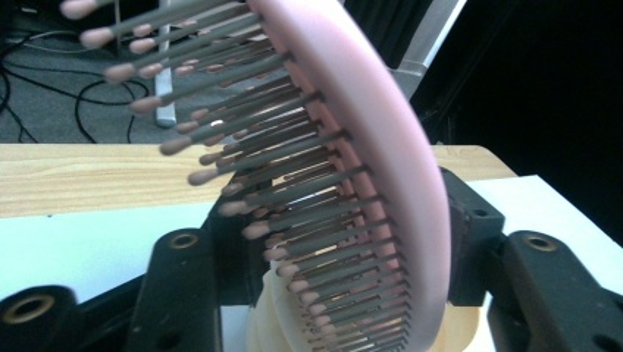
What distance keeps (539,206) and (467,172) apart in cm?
9.8

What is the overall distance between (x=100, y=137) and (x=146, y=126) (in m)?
0.16

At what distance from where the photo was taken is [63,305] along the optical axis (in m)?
0.06

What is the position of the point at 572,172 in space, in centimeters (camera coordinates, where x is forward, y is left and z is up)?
(103.9, -85.7, 1.4)

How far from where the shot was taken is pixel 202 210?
0.819 ft

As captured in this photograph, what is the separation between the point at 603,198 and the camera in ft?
3.20

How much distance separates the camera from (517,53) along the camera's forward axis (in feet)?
3.76

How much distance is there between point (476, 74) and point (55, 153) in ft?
4.52

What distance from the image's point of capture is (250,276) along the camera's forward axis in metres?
0.08

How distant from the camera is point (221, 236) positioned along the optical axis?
0.08 m

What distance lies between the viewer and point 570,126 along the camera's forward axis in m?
1.03

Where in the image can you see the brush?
[368, 147]

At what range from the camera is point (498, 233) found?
7.9 centimetres

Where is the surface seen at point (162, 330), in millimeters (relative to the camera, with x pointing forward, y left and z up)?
(49, 23, -24)

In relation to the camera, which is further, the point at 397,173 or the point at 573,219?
the point at 573,219

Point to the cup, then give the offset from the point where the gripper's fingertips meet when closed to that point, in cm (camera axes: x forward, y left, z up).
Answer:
(459, 332), offset (1.3, -4.9, -5.5)

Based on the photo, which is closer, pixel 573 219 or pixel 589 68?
pixel 573 219

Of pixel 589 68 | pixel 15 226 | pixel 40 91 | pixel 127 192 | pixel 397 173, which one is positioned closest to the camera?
pixel 397 173
